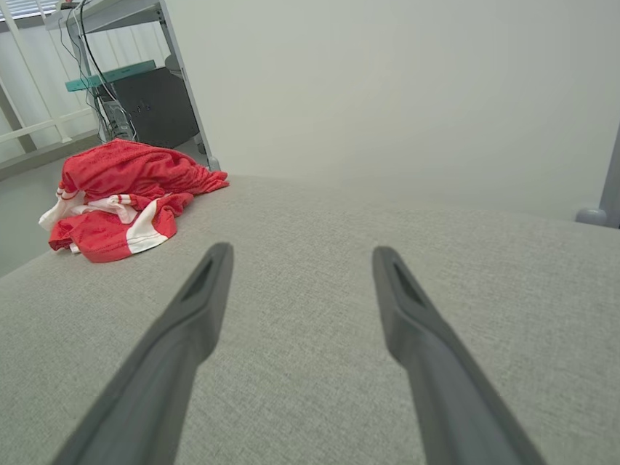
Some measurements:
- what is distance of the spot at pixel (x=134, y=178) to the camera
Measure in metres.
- Approximately 0.439 metres.
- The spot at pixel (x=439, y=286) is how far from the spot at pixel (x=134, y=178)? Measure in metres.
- Approximately 0.375 metres.
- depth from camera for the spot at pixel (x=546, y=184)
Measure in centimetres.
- Approximately 57.3 centimetres.
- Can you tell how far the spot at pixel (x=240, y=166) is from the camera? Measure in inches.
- Approximately 41.5 inches.
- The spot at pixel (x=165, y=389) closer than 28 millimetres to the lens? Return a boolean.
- False
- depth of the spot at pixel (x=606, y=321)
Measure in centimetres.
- Approximately 21.5 centimetres.
